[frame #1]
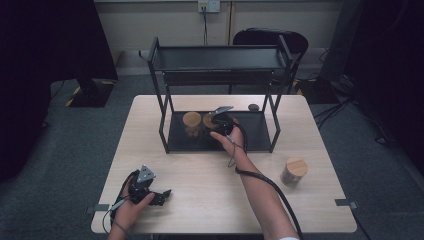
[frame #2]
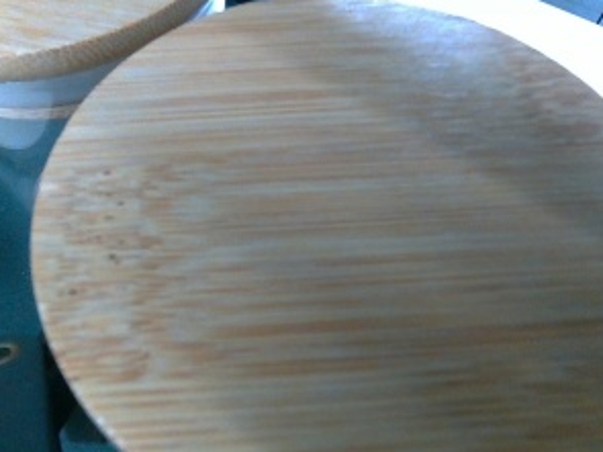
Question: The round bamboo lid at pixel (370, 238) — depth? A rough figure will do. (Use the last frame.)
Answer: That's 66 millimeters.

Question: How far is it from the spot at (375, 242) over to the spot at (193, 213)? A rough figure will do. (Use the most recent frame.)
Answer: The distance is about 27 millimeters.

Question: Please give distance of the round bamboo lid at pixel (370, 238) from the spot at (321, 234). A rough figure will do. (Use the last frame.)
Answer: Approximately 7 millimeters.

